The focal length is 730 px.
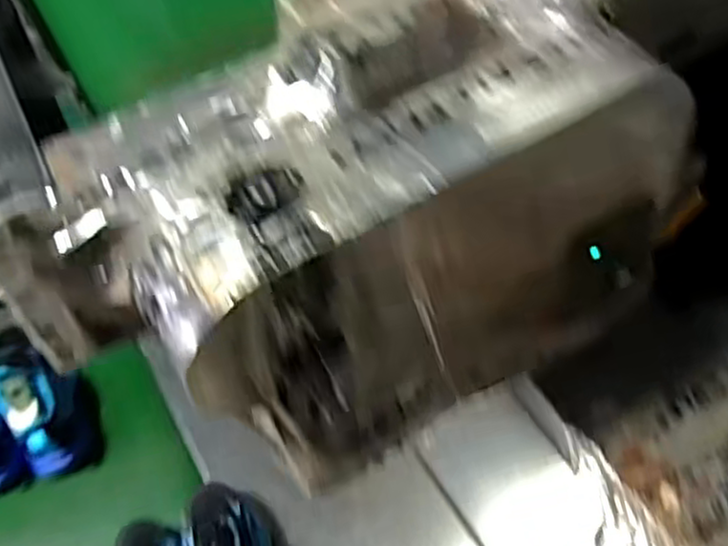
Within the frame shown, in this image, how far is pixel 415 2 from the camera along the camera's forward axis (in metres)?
0.329

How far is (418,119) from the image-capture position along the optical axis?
0.326 metres

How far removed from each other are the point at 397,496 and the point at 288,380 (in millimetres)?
594

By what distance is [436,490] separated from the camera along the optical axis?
0.879 metres

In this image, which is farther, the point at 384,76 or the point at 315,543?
the point at 315,543

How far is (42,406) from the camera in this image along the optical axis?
955mm

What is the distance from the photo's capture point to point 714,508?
42.5 centimetres

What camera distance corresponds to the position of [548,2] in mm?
371

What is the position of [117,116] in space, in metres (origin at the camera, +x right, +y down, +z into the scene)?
(-0.109, -0.068, 0.343)

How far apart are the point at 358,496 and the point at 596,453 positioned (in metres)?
0.480

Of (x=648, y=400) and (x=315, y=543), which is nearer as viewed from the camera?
(x=648, y=400)

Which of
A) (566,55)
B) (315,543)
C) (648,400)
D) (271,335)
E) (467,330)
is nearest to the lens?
(271,335)

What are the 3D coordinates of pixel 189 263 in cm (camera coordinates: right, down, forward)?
(-6.9, -0.3, 30.0)

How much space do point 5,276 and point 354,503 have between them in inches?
25.17

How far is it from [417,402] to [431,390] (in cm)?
1.1

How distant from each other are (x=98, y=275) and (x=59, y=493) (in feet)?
2.549

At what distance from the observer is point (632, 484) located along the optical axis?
436 millimetres

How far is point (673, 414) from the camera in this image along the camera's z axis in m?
0.469

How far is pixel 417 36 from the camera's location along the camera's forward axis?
32.5 centimetres

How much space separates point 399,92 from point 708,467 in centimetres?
30.8

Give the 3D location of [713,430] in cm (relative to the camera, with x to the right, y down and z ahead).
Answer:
(23.2, 10.5, 45.8)

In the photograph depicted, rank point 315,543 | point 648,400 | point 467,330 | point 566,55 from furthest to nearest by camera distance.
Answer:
1. point 315,543
2. point 648,400
3. point 467,330
4. point 566,55

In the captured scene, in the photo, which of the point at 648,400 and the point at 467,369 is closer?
the point at 467,369
